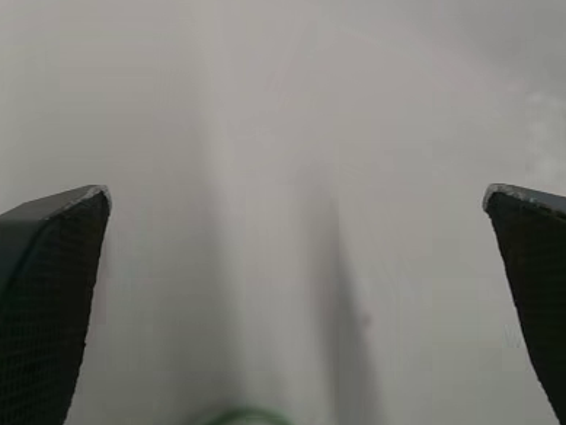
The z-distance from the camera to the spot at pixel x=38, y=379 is 70 mm.
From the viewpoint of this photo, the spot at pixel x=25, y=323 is 66 mm away.
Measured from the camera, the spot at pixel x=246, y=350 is 145 mm away.
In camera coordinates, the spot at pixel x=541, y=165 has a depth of 282 mm.
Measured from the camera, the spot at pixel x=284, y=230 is 166 mm away.
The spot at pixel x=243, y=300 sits 150 mm from the camera.
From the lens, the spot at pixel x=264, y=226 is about 163 mm away.
